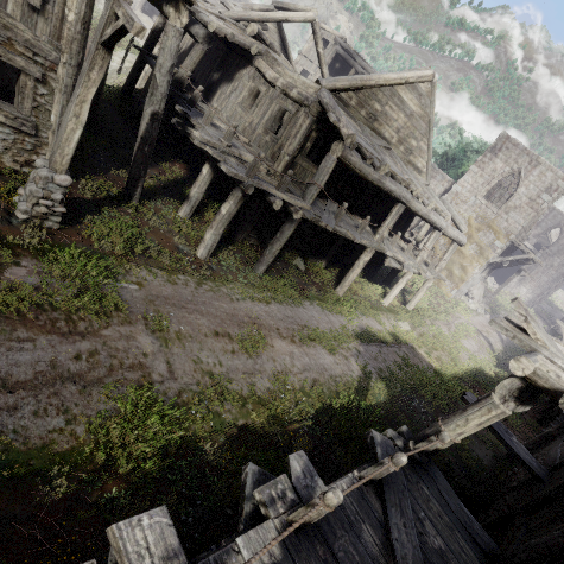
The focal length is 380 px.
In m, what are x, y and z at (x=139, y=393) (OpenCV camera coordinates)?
(-2.43, 1.95, 6.67)

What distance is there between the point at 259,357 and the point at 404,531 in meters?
5.41

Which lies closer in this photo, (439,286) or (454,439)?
(454,439)

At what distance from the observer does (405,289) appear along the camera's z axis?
25569mm

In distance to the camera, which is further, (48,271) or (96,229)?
(96,229)

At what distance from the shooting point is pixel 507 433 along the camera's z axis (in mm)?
9198

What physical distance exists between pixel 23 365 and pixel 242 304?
18.9 ft

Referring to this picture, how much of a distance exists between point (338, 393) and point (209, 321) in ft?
13.4

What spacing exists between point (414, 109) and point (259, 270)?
9.42 metres

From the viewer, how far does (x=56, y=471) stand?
5116 mm

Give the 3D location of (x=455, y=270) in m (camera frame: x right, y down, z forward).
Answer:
(13.68, -0.87, 28.90)

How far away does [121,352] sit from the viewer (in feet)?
23.6

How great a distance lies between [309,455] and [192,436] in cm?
276

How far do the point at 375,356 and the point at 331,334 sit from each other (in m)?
2.13

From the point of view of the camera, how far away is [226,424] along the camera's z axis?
7.43 metres

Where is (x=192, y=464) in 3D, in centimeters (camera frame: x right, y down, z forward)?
(-149, 311, 635)

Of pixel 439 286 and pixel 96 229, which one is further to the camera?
pixel 439 286

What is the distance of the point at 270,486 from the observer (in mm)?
4399

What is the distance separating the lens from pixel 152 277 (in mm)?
9626

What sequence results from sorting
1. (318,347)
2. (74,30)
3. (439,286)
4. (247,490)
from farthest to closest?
(439,286) → (318,347) → (74,30) → (247,490)

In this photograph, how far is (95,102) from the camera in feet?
46.8

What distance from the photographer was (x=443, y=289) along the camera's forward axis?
29.4 metres

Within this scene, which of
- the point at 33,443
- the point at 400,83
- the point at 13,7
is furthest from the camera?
the point at 400,83
